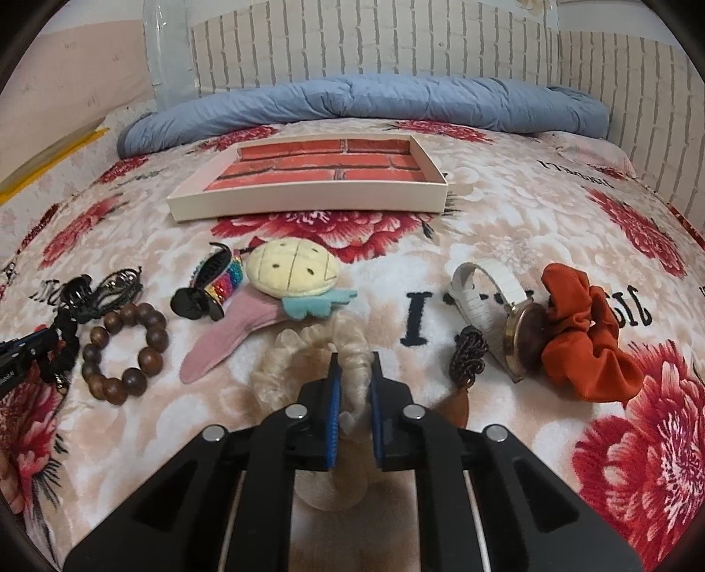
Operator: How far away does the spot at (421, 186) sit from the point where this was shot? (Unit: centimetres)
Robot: 26 cm
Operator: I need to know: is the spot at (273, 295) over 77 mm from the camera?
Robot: yes
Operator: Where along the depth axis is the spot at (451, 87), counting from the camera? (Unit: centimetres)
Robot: 67 cm
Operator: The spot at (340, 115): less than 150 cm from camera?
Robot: yes
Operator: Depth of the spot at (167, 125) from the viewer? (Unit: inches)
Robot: 28 in
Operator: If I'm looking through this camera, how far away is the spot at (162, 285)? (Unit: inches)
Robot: 8 in
